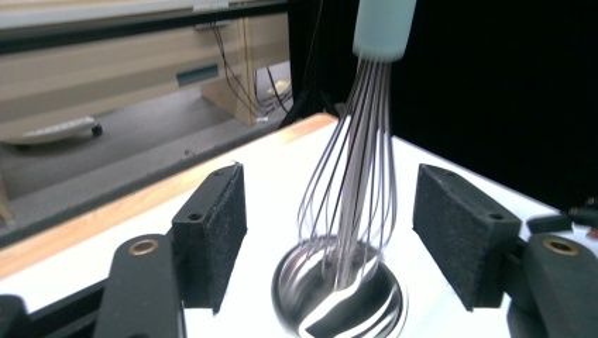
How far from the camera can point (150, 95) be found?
132.9 cm

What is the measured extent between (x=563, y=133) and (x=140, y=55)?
1424mm

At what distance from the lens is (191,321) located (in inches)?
11.90

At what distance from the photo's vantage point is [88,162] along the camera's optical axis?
4.856 ft

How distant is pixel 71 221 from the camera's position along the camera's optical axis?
1.400ft

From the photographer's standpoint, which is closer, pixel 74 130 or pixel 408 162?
pixel 408 162

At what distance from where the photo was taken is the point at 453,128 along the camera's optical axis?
36.33 inches

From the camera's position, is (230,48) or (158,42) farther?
(230,48)

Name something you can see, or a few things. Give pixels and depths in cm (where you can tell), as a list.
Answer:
- whisk (357,175)
- white table cover (275,162): 52.0 cm

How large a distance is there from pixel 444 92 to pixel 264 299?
829 millimetres

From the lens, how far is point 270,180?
480 millimetres

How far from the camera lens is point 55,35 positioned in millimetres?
781

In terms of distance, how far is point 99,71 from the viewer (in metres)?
1.162

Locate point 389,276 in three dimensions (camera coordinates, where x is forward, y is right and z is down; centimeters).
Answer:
(33.9, 10.3, 12.1)

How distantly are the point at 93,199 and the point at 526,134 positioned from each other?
5.105 ft

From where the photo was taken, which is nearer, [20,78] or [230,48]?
[20,78]

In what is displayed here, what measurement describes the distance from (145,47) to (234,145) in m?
0.610

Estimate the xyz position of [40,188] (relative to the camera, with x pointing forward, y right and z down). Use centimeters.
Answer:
(132.9, -113.0, 8.6)
